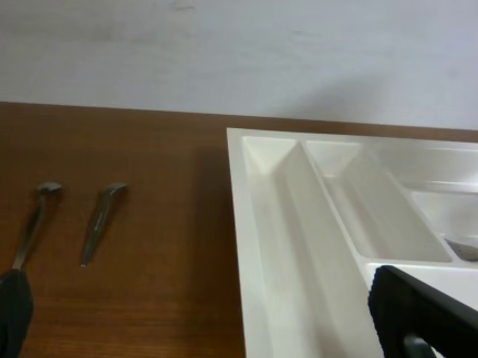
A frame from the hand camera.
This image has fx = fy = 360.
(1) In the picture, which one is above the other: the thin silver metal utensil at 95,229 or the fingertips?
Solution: The thin silver metal utensil at 95,229.
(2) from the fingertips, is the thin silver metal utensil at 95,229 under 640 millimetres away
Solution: Yes.
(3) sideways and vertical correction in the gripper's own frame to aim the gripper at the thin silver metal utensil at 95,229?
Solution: 108 millimetres left; 148 millimetres down.
